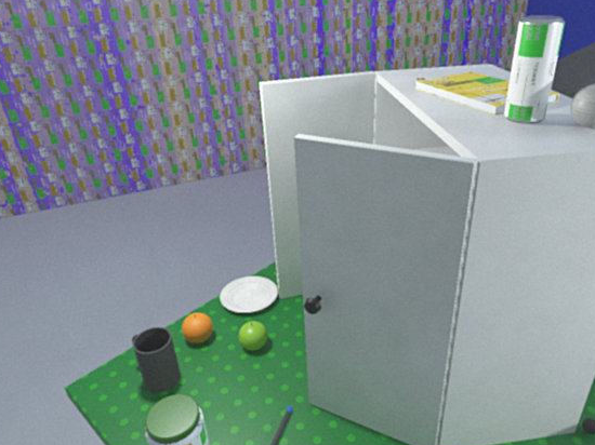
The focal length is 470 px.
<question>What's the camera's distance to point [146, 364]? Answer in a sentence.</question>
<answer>Point [146, 364] is at a depth of 90.6 centimeters.</answer>
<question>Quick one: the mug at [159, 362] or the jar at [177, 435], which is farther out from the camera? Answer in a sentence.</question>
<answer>For the jar at [177, 435] versus the mug at [159, 362], the deeper object is the mug.</answer>
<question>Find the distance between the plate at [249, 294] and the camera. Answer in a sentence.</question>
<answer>In camera coordinates, the plate at [249, 294] has a depth of 119.2 centimeters.</answer>
